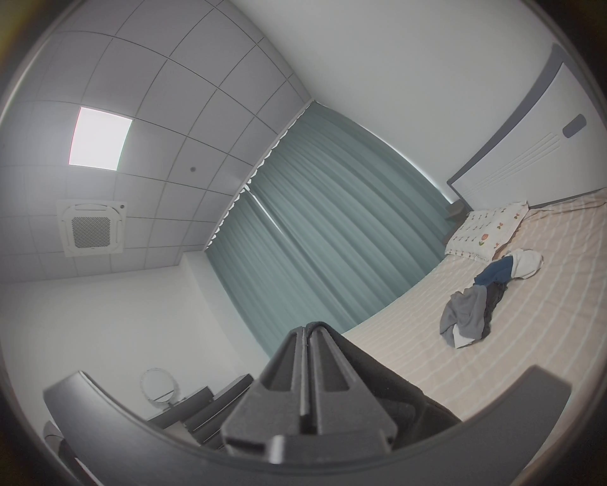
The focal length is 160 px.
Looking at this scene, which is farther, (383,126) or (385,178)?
(385,178)

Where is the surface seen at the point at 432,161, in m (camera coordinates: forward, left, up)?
(1.102, -1.135, 0.710)

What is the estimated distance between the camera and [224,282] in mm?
2800

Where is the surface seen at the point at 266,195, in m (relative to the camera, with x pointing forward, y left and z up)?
(2.324, 0.530, 0.709)

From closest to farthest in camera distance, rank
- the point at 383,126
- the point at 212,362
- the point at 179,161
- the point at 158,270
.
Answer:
the point at 383,126 → the point at 179,161 → the point at 212,362 → the point at 158,270

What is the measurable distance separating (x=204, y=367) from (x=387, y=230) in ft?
10.217

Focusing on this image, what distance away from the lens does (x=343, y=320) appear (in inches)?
73.46

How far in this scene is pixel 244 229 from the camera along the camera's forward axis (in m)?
2.534

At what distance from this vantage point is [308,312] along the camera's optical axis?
207.5 cm

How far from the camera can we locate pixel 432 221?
1.420m

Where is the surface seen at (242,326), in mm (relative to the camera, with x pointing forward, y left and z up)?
(2539, 1027, -1425)

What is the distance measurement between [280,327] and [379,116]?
9.401ft

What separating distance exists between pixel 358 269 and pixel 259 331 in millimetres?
1909

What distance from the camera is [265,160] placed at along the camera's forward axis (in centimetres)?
233.5

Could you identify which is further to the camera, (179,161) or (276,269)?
(276,269)

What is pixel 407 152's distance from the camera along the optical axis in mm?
1352

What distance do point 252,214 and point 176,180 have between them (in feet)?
3.861

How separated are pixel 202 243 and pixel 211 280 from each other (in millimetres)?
749

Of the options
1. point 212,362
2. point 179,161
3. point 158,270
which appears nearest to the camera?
point 179,161

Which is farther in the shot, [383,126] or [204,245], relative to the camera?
[204,245]

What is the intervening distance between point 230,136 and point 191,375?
128.80 inches

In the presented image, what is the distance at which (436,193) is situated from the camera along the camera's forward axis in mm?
1383

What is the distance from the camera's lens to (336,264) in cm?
189.9
